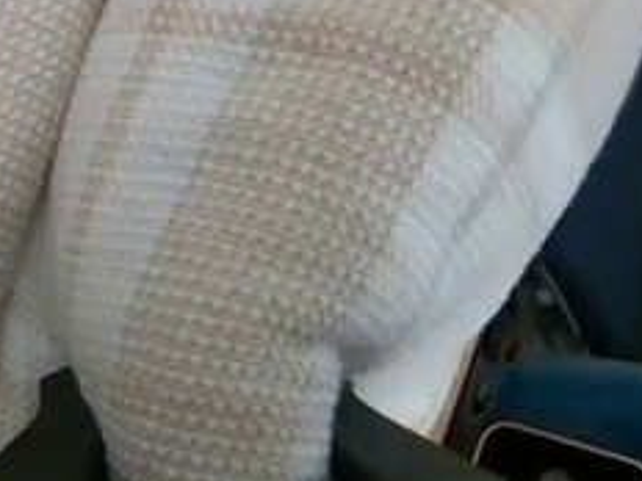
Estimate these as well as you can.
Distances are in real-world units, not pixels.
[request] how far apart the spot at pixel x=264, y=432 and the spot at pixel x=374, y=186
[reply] About 2.6 centimetres.
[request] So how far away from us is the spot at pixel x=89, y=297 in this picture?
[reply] About 8.6 centimetres.
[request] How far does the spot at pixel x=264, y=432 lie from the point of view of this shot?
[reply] About 8.1 centimetres.
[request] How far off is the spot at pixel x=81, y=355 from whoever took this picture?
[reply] About 8.5 centimetres.
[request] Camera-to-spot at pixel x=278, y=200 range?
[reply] About 8.7 centimetres.
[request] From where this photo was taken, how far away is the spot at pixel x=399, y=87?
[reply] About 9.3 centimetres.
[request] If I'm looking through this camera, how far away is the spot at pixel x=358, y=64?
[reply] About 9.2 centimetres.
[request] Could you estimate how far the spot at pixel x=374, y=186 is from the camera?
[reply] About 8.9 centimetres.
